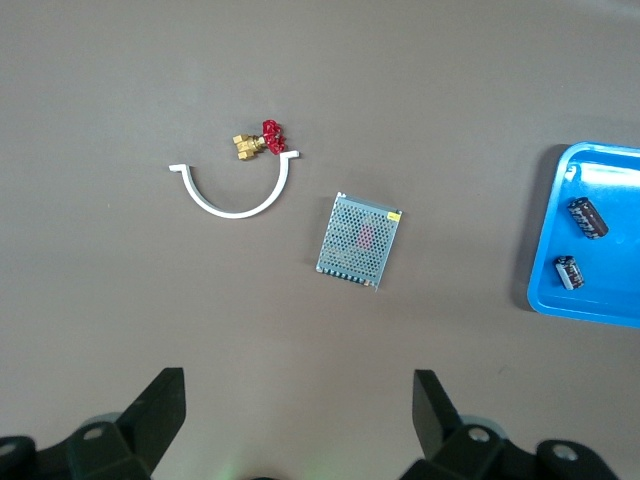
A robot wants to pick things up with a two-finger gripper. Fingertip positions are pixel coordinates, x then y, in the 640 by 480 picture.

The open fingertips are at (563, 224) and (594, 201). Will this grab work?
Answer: Yes

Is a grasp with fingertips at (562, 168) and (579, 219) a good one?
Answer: No

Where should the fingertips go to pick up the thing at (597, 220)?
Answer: [[571, 192], [591, 241]]

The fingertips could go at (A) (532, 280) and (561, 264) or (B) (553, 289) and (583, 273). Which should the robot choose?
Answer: B

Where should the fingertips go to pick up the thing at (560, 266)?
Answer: [[543, 278], [584, 263]]

